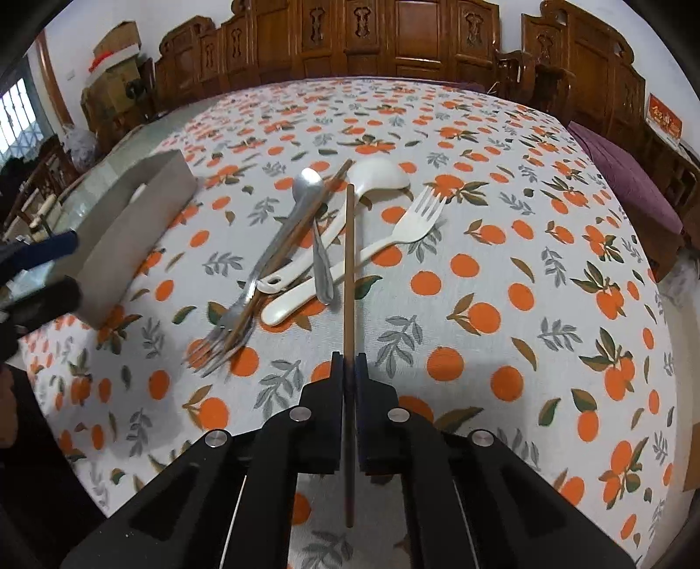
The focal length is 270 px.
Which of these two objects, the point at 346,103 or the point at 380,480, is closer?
the point at 380,480

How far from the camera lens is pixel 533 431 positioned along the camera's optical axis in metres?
0.108

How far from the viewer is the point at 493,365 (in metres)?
0.133

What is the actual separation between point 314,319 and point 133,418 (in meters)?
0.151

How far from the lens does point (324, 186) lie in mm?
221

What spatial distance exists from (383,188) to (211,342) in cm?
17.0

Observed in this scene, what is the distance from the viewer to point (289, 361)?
14.6cm

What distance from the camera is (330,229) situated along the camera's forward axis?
194 mm

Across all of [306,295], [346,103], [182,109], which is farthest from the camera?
[182,109]

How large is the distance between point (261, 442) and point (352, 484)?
68 millimetres

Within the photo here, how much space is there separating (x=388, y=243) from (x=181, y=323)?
157 mm

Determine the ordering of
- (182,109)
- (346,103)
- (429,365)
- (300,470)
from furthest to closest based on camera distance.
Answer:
(182,109), (346,103), (429,365), (300,470)

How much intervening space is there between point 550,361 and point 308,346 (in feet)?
0.486

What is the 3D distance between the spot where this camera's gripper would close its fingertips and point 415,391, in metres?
0.036

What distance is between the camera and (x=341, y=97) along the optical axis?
393 millimetres

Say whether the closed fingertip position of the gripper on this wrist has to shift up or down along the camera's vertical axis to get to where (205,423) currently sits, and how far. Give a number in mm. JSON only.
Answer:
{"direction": "down", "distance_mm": 37}

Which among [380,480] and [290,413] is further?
[380,480]

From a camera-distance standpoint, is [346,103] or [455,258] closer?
[455,258]

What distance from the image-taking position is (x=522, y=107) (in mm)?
380

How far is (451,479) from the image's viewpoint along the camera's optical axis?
5.2cm

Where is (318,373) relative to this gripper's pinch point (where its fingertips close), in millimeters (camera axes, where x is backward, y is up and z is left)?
(-12, -5, 17)

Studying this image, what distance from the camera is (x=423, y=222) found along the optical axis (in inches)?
7.47

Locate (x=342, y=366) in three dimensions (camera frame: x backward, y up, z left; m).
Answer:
(-0.110, -0.029, 0.003)

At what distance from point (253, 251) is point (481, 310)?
0.542 ft

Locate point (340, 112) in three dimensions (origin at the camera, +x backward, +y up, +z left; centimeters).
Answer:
(-34.4, 28.0, 1.3)

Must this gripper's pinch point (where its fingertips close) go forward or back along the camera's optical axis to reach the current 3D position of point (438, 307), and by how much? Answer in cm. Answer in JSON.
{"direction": "forward", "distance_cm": 2.7}

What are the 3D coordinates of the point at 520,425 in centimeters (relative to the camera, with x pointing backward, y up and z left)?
(-11.2, -7.0, -9.3)
